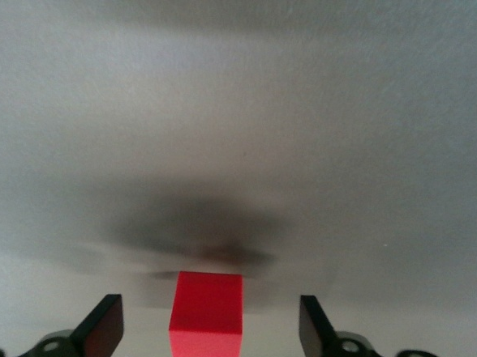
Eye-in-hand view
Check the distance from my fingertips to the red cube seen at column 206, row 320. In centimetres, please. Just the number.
2.3
